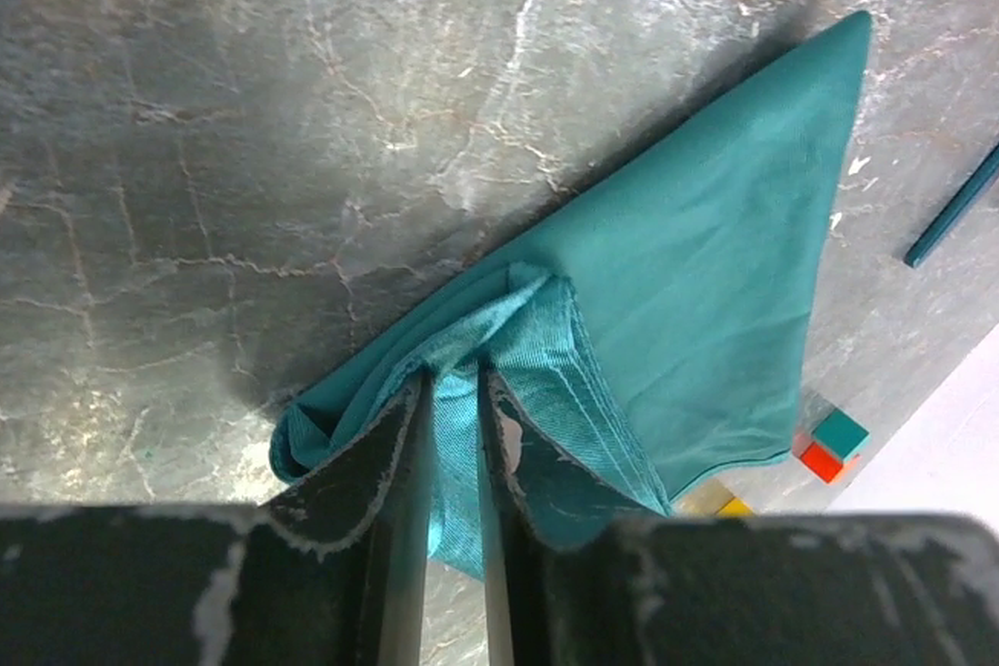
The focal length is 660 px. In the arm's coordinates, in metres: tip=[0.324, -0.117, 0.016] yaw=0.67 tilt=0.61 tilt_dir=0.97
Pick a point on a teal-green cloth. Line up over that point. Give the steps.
Teal-green cloth: at (632, 313)
Where the gripper would land: (442, 373)
Gap right in the image ~ 0.066 m
Gap up in the image ~ -0.017 m, ignoring height (the point only appears above the landing spot because of the viewpoint)
Image right, in the arm's axes = (cos(yaw), sin(yaw)) = (cos(0.67), sin(0.67)) = (0.784, 0.621)
Image up, in the arm's axes = (-sin(yaw), cos(yaw)) = (-0.621, 0.784)
Move = gap right * image right + gap up * image up = 0.066 * (0.784, 0.621) + (-0.017) * (-0.621, 0.784) = (0.062, 0.028) m
Goal = tip + move = (0.324, -0.117) + (0.062, 0.028) = (0.386, -0.089) m
Distance to move = sqrt(0.062**2 + 0.028**2) = 0.068 m
Lined up to begin with (within 0.02 m)? 0.068 >= 0.02, so no
